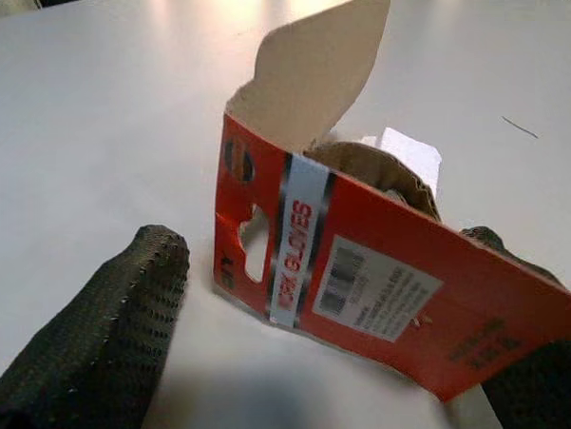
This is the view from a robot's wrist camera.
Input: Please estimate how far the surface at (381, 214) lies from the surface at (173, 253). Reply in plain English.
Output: As the crow flies, the surface at (381, 214) to the surface at (173, 253) is 1.9 inches.
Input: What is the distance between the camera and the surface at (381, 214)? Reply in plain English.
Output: The range from the camera to the surface at (381, 214) is 2.4 inches.
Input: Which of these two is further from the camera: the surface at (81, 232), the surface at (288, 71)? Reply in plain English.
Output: As for the surface at (81, 232) and the surface at (288, 71), the farther away is the surface at (81, 232).
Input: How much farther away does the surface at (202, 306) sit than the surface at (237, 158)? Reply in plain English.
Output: From the viewpoint, the surface at (202, 306) is farther than the surface at (237, 158) by approximately 1.3 inches.
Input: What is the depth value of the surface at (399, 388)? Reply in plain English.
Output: From where the picture was taken, the surface at (399, 388) is about 3.6 inches away.
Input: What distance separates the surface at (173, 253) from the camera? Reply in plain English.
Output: The estimated depth of the surface at (173, 253) from the camera is 3.4 inches.
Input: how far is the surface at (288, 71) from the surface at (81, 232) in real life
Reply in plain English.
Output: The surface at (81, 232) and the surface at (288, 71) sit about 3.2 inches from each other.
